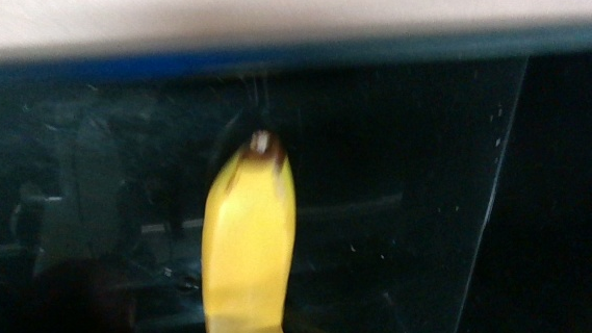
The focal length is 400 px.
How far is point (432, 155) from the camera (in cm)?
17.9
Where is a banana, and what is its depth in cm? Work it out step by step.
Location: (249, 290)
Edge pixels: (202, 299), (286, 288)
Apparent size = √((286 - 202)² + (299 - 288)²) = 85 px
Physical size ≈ 3.6 cm
Depth = focal length × physical size / apparent size = 400 × 3.6 / 85 = 16.9 cm
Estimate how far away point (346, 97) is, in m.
0.161
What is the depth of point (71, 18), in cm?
13.6
